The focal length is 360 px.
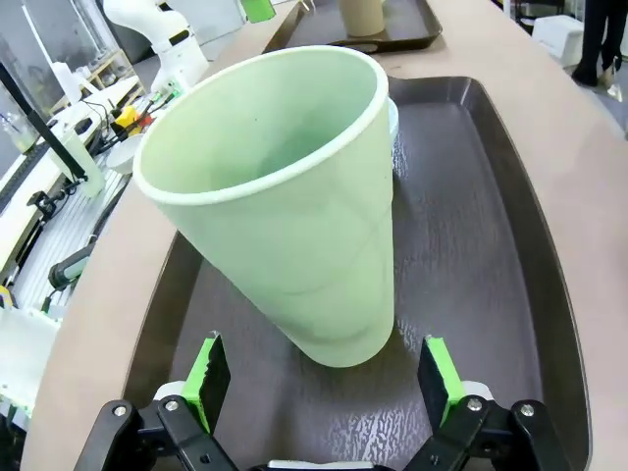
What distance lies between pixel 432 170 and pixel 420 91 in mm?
121

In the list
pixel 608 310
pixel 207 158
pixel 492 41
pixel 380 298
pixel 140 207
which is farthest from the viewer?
pixel 492 41

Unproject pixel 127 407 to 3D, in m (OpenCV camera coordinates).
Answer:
(-0.060, 0.052, 0.093)

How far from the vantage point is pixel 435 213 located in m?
0.261

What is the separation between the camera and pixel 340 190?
92 mm

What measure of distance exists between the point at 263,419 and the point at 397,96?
33.6cm

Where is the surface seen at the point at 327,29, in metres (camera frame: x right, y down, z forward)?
(0.018, -0.393, 0.574)

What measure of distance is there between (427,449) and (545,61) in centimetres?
50.6

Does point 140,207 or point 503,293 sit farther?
point 140,207

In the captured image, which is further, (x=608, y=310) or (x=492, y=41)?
(x=492, y=41)

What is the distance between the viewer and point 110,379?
0.250 m

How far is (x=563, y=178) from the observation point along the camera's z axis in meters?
0.253

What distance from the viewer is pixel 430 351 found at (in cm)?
13.1

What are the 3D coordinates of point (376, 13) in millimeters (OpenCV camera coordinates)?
(94, -368, 481)

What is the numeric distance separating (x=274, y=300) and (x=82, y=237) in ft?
2.322

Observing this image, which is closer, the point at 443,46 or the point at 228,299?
the point at 228,299

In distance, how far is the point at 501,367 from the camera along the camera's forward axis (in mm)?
181

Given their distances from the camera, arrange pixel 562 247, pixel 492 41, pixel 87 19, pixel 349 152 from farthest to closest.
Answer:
pixel 87 19 → pixel 492 41 → pixel 562 247 → pixel 349 152

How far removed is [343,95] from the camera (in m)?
0.127

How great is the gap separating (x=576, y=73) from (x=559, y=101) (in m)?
2.161

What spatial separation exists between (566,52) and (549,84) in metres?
2.172

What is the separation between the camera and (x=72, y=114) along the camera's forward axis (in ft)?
3.376

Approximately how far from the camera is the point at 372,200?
0.106 m
